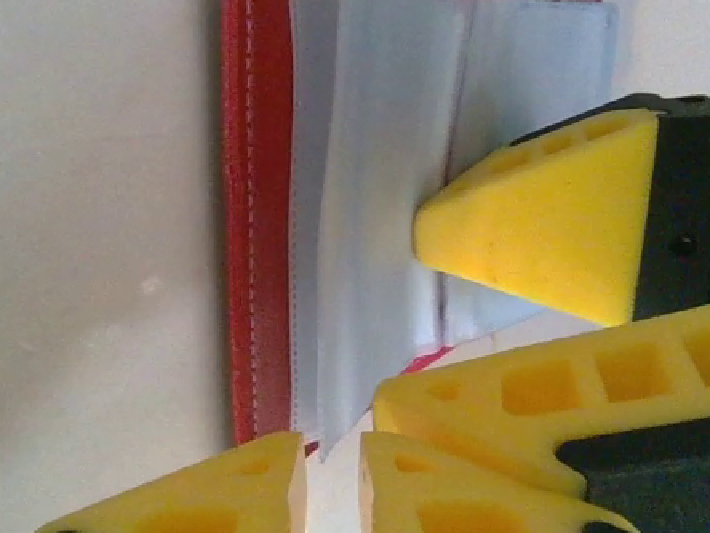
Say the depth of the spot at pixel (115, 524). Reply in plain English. Estimated at 6.5 cm.
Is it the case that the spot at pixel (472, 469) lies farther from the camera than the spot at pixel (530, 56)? no
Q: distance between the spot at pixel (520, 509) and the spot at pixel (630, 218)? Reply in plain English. It's about 10.4 cm.
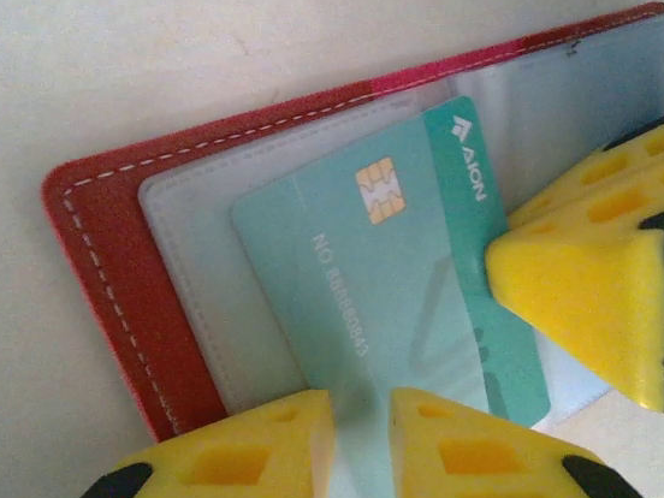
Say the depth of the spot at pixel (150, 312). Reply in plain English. Estimated at 8.0 cm.
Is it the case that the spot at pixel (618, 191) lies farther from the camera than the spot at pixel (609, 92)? no
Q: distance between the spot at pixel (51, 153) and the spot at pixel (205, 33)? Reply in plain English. It's about 3.1 cm.
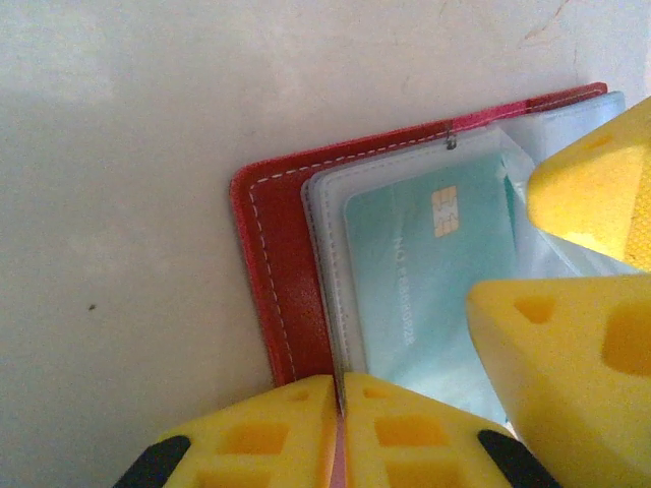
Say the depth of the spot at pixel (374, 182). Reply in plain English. Estimated at 8.2 cm.
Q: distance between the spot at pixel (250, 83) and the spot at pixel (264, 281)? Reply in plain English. It's about 3.7 cm.
